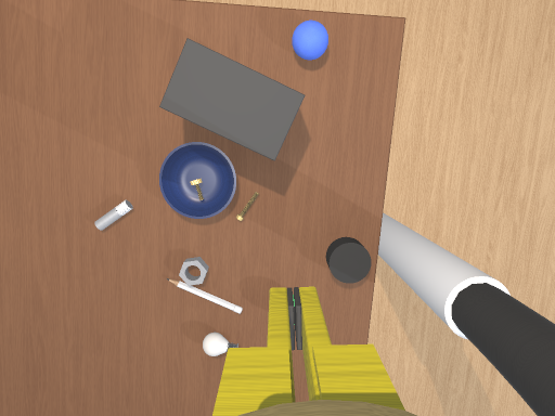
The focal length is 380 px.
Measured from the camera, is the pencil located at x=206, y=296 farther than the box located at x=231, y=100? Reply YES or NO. YES
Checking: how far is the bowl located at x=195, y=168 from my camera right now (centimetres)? 48.1
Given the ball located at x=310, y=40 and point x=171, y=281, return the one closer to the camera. ball located at x=310, y=40
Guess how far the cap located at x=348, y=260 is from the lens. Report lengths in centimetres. 47.2
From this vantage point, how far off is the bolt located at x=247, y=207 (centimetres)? 48.6
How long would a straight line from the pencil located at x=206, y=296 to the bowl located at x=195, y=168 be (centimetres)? 17.1
